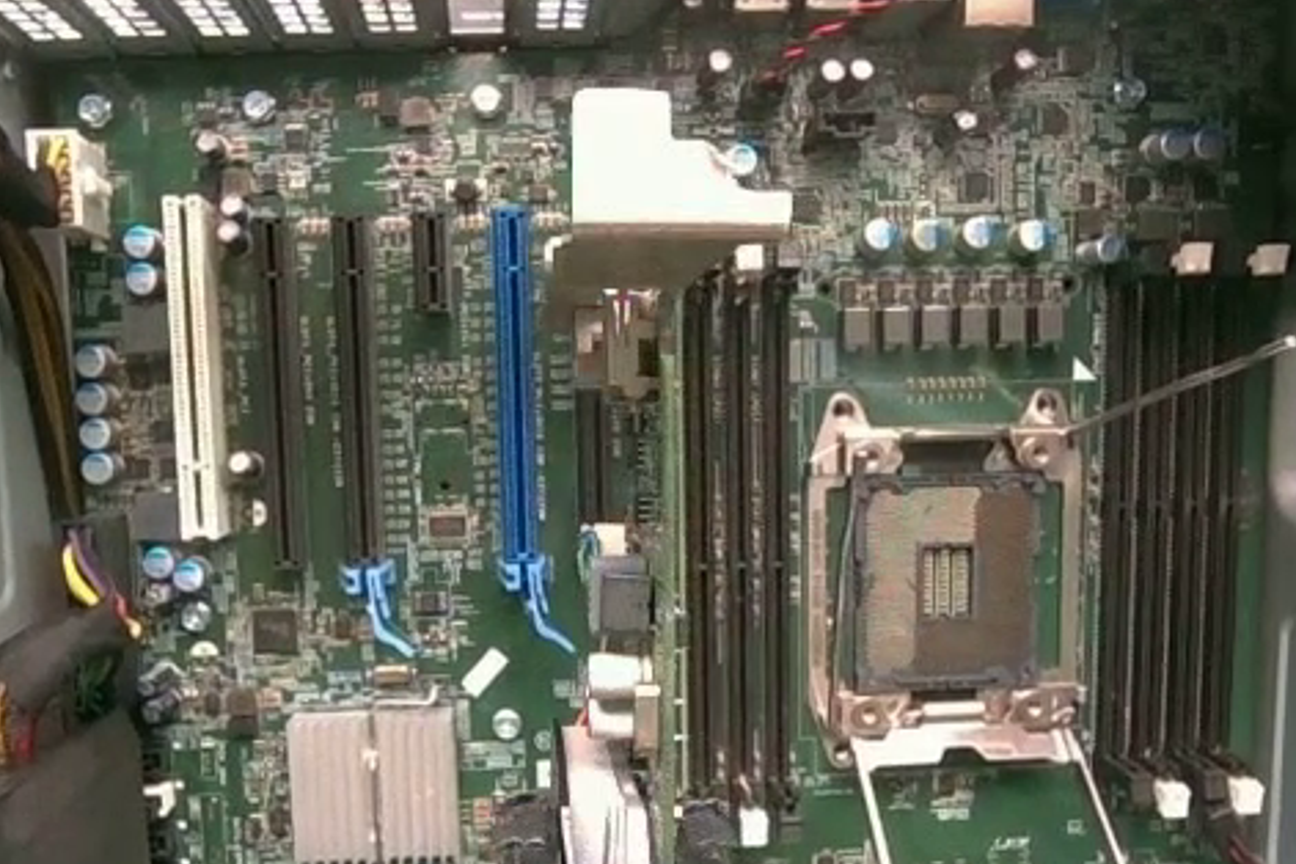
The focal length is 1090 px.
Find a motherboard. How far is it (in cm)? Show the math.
Pixel: (414, 493)
Edges: (82, 447), (1257, 477)
Size in pixels = √((1257 - 82)² + (477 - 447)²) = 1175 px
Actual size ≈ 31.7 cm
Depth = focal length × actual size / size in pixels = 1090 × 31.7 / 1175 = 29.4 cm
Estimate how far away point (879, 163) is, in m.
0.285
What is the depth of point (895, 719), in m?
0.296
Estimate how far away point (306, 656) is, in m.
0.292
